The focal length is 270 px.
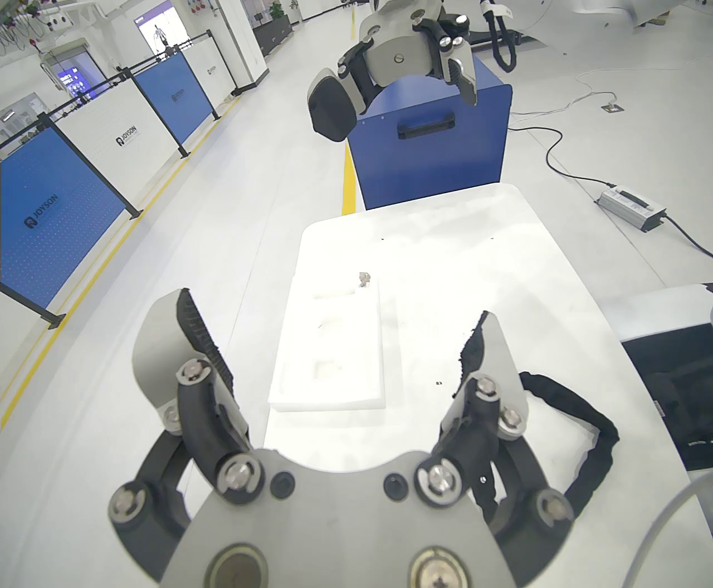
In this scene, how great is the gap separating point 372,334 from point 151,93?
482.7cm

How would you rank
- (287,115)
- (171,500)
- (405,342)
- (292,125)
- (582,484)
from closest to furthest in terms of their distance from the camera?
(171,500), (582,484), (405,342), (292,125), (287,115)

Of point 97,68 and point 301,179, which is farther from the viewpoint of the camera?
point 97,68

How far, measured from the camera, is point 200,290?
1.80 metres

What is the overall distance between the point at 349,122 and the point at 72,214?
3516 millimetres

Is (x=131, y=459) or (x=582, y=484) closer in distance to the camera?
(x=582, y=484)

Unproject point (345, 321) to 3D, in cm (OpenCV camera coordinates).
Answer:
(0.9, 4.5, 53.4)

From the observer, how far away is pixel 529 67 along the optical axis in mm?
2561

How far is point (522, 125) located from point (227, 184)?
2721mm

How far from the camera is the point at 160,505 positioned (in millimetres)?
65

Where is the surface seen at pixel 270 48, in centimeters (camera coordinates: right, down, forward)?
(-160.0, -565.3, 568.9)

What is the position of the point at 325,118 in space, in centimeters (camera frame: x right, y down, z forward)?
(-1.5, -16.9, 24.5)

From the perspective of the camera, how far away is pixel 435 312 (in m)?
0.53

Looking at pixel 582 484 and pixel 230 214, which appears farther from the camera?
pixel 230 214

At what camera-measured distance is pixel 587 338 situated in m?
0.41

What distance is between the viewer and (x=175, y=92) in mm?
3732

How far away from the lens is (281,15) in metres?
5.41

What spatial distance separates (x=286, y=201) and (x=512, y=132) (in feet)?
6.01

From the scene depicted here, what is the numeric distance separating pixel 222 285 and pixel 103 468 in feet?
3.72

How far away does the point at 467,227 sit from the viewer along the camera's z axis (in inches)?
25.15

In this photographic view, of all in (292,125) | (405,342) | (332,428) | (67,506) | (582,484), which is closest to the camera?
(582,484)

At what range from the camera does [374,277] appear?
607 millimetres

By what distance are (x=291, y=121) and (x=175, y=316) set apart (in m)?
4.09
